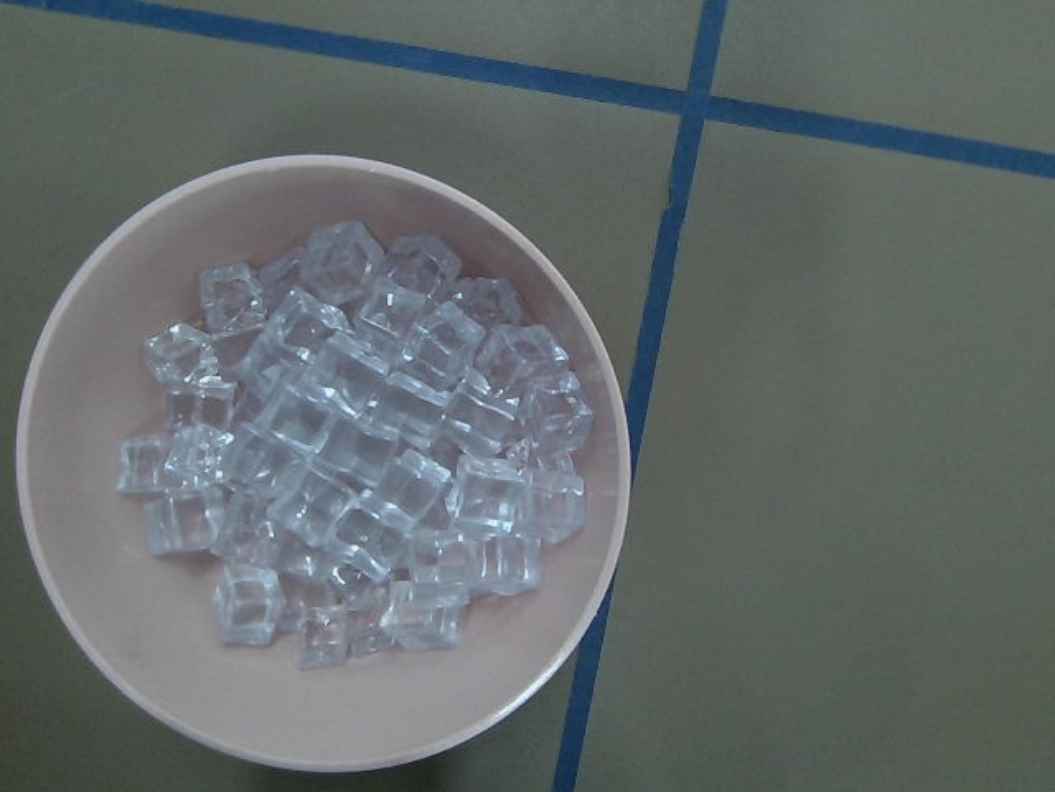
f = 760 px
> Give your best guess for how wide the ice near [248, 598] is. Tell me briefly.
1.1 inches
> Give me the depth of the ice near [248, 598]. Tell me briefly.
Its depth is about 11.7 inches.
